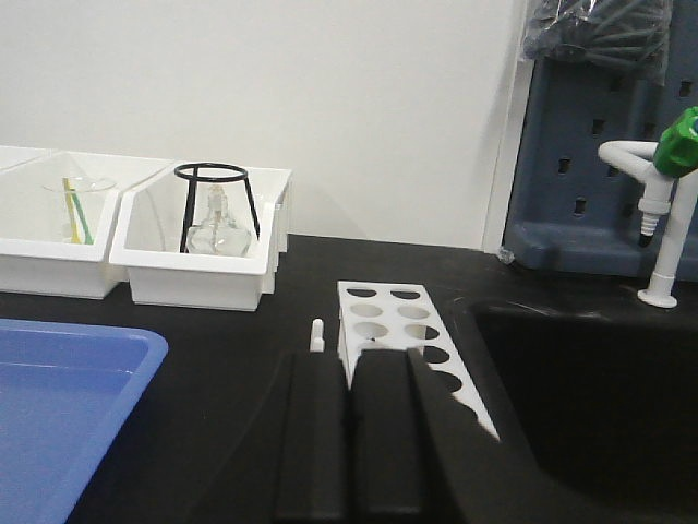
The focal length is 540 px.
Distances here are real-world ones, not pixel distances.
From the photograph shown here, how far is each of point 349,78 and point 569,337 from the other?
0.44 metres

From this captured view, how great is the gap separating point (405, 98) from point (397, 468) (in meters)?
0.72

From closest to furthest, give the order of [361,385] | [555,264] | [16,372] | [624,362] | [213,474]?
[361,385] → [213,474] → [16,372] → [624,362] → [555,264]

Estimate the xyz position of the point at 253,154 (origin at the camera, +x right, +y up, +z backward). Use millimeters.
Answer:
(-137, 133, -786)

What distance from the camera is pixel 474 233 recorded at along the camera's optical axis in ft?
2.68

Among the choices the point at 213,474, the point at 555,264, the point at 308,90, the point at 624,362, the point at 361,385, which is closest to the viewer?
the point at 361,385

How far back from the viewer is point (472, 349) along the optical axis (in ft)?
1.74

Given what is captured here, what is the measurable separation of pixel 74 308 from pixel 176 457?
257 mm

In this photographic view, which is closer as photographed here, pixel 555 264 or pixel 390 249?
pixel 555 264

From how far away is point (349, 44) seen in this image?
0.73m

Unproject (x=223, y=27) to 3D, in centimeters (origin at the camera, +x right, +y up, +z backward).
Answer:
(-16.8, 29.3, -73.0)

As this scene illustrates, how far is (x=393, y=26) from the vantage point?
0.73m

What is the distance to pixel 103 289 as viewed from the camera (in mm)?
566

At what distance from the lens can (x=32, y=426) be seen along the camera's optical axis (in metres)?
0.38

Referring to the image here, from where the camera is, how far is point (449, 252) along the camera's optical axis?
795 millimetres

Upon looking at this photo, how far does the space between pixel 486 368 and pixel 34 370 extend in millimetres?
384

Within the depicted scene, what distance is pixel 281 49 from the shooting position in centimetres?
73.8

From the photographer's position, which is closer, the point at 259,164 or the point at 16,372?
the point at 16,372

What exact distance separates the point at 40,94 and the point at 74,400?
535mm

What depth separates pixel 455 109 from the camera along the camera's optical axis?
0.76 m

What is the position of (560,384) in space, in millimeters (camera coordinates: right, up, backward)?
(252, -165, -647)

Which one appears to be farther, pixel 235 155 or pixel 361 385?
pixel 235 155

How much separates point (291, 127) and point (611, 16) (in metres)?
0.42
